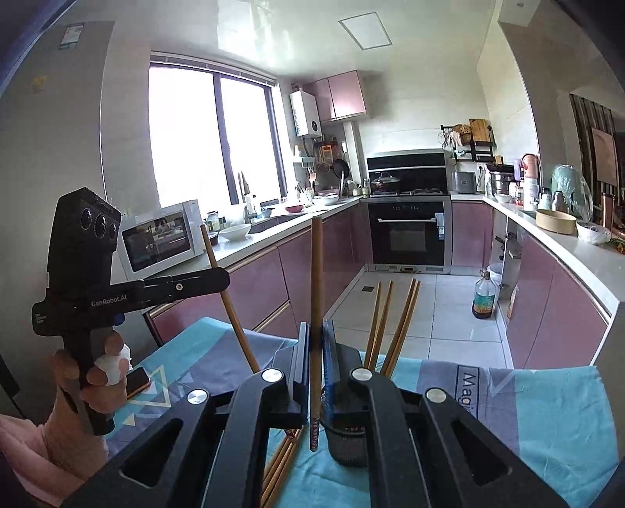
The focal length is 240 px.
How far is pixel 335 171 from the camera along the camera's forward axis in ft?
8.83

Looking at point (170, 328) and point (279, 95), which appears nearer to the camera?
point (170, 328)

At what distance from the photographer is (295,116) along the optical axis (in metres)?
2.20

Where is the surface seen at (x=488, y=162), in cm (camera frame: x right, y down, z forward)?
(193.0, -119.2, 193.9)

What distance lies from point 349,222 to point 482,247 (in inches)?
53.31

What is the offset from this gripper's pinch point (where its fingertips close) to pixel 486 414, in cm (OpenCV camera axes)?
(23.8, 16.2, 9.2)

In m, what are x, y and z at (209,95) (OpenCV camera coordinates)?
(-0.844, -1.416, 1.419)

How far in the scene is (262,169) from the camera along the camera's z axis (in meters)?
2.16

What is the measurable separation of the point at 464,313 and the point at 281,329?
135.7cm

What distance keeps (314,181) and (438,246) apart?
1.43 meters

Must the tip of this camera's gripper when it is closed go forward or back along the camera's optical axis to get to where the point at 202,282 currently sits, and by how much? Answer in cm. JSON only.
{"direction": "forward", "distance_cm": 2.4}

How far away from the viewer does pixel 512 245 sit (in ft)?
3.86

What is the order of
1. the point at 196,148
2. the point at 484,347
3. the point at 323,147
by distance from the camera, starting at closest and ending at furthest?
the point at 484,347 < the point at 196,148 < the point at 323,147

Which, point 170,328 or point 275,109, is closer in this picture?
point 170,328

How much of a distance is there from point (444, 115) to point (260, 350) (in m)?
2.90

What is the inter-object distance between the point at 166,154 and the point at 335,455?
5.613ft

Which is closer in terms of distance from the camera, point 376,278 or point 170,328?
point 170,328

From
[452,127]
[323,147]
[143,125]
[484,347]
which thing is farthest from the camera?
[323,147]

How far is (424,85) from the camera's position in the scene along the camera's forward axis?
6.293 ft

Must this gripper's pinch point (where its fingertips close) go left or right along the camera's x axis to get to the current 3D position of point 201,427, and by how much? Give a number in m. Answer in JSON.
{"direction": "left", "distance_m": 0.032}

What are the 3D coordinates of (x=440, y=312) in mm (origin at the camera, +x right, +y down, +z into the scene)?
(969, 326, 1644)

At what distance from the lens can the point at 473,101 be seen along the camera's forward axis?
1730 mm

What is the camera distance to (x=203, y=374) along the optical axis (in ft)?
1.33

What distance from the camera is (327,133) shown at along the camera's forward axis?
266.0 cm

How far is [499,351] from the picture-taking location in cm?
109.5

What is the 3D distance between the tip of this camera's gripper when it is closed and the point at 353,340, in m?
1.53

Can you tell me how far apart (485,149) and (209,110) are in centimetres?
275.4
